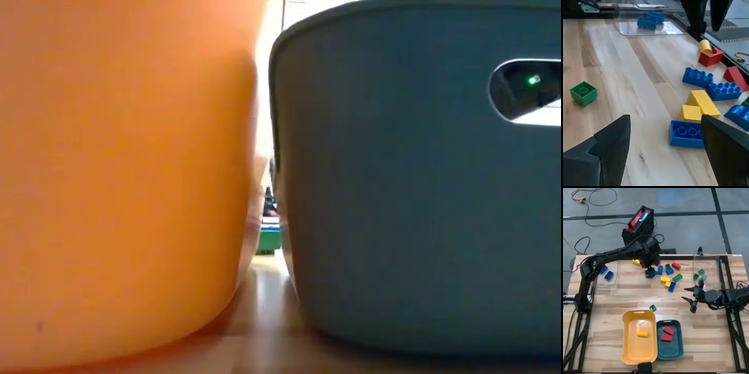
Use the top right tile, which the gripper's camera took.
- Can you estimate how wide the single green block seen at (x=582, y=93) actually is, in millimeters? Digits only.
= 39
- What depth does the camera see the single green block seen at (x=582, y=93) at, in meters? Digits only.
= 0.279
